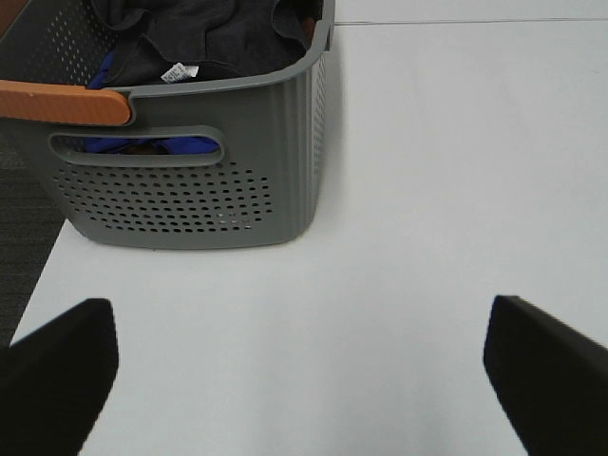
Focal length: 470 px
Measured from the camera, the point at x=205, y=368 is 14.3 in away.
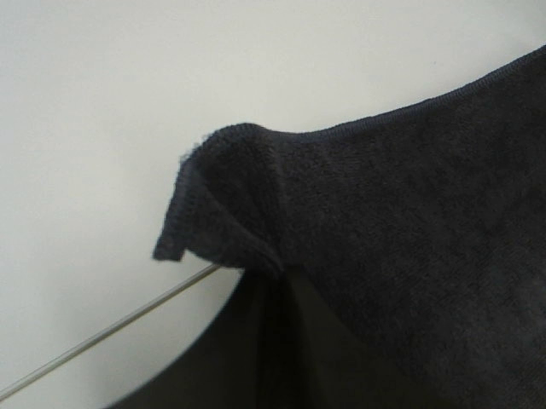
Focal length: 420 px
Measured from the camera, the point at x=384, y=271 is 8.3 in away.
